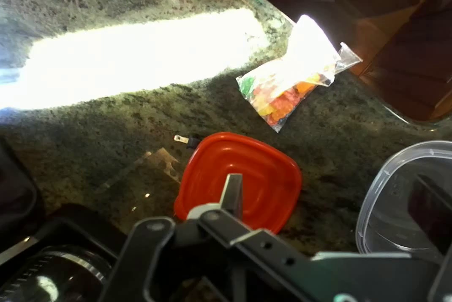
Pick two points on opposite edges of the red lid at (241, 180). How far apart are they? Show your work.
Physical size ≈ 15.7 cm
Edge pixels: (184, 173), (300, 189)
Apparent size = sqrt((300 - 184)^2 + (189 - 173)^2) = 117 px
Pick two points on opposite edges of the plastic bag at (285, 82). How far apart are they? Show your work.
Physical size ≈ 11.7 cm
Edge pixels: (256, 110), (329, 40)
Apparent size = sqrt((329 - 256)^2 + (110 - 40)^2) = 101 px
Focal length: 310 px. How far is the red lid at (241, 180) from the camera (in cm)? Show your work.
Depth = focal length * physical size / apparent size = 310 * 15.7 / 117 = 41.6 cm
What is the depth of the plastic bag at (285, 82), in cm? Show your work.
Depth = focal length * physical size / apparent size = 310 * 11.7 / 101 = 35.9 cm
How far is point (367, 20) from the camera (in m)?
1.168
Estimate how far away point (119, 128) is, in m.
0.438
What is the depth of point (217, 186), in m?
0.429
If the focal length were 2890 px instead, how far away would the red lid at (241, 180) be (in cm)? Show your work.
Depth = focal length * physical size / apparent size = 2890 * 15.7 / 117 = 387.8 cm
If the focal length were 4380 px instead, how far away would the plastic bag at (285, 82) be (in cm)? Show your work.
Depth = focal length * physical size / apparent size = 4380 * 11.7 / 101 = 507.4 cm
